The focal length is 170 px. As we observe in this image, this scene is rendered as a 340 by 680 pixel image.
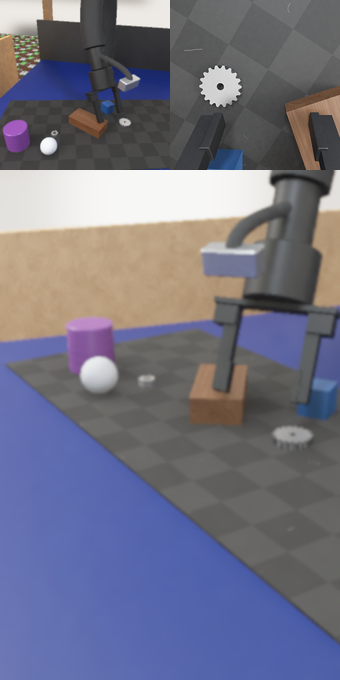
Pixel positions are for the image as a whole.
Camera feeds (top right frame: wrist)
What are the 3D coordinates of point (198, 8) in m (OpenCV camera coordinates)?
(-0.049, -0.067, 0.155)

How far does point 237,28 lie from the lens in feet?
0.502

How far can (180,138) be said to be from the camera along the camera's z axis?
0.577 ft

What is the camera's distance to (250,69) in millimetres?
157

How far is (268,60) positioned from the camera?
15.3 cm

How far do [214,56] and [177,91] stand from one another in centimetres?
4.8

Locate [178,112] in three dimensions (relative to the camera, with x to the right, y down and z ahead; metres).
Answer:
(-0.073, 0.026, 0.172)

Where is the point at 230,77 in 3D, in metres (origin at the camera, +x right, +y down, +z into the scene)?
(-0.021, -0.007, 0.152)

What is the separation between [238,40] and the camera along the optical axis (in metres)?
0.154

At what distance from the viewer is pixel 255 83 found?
0.158 metres

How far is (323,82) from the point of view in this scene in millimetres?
149

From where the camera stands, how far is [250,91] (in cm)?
16.0

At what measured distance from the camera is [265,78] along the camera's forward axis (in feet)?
0.511
